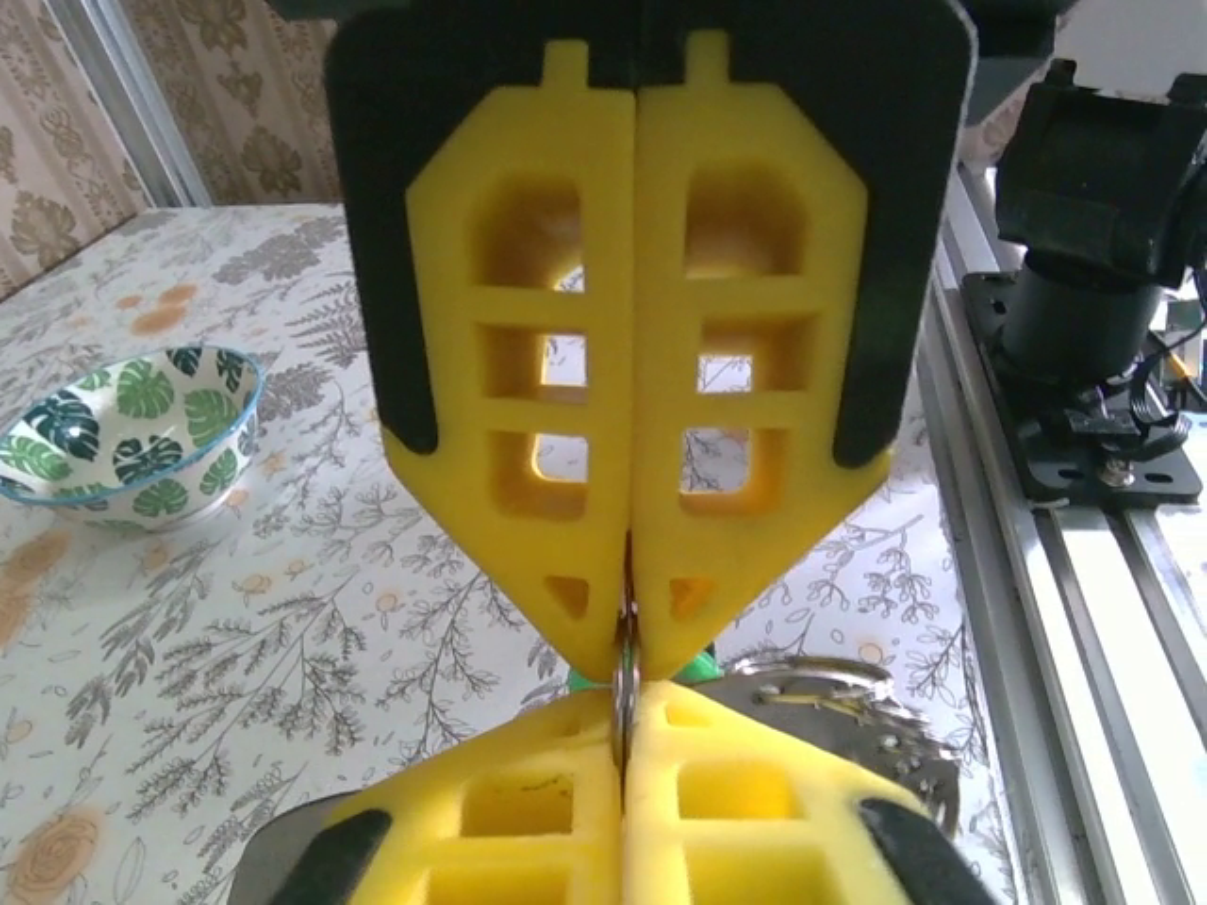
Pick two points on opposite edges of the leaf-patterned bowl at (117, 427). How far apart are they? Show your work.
Actual size ≈ 11.8 cm
Edge pixels: (23, 414), (252, 447)
Apparent size = √((252 - 23)² + (447 - 414)²) = 231 px
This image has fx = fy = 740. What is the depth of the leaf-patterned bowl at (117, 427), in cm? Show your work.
Depth = focal length × actual size / apparent size = 740 × 11.8 / 231 = 37.8 cm
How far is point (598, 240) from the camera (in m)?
0.064
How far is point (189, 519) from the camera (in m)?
0.359
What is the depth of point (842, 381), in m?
0.069
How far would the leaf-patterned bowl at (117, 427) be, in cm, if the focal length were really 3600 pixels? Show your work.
Depth = focal length × actual size / apparent size = 3600 × 11.8 / 231 = 183.9 cm
